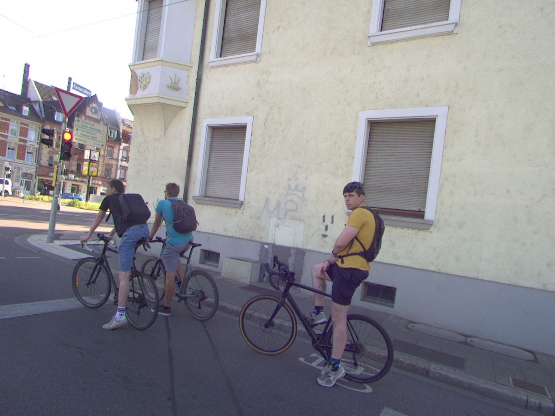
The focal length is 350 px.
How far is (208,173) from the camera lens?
8890 mm

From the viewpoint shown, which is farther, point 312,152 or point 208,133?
point 208,133

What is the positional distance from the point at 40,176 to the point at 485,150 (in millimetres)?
61648

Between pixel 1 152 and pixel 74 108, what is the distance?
51658mm

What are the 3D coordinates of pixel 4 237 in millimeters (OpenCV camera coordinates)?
(-8095, 827, 10124)

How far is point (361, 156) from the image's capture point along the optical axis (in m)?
6.88

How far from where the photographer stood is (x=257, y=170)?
26.3ft

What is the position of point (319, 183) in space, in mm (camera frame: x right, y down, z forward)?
(862, -484, 7258)

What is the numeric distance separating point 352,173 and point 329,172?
462 millimetres

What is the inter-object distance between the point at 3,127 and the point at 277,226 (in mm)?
58271

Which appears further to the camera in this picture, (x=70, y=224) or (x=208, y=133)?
(x=70, y=224)

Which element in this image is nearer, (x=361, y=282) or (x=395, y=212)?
(x=361, y=282)

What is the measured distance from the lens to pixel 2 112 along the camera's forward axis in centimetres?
4829

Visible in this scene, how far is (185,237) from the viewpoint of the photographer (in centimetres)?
502

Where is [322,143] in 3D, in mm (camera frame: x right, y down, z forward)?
(916, -1258, 7277)

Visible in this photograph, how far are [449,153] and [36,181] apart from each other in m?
62.1

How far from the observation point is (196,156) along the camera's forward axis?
8964 millimetres

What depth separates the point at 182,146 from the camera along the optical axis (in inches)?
363

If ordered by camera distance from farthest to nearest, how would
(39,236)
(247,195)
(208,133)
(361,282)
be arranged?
1. (39,236)
2. (208,133)
3. (247,195)
4. (361,282)

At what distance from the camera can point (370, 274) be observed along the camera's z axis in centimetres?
348

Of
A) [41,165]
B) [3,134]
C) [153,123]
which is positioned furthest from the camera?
[41,165]

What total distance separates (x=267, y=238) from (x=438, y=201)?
3.45 metres

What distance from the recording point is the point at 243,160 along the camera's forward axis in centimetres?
821
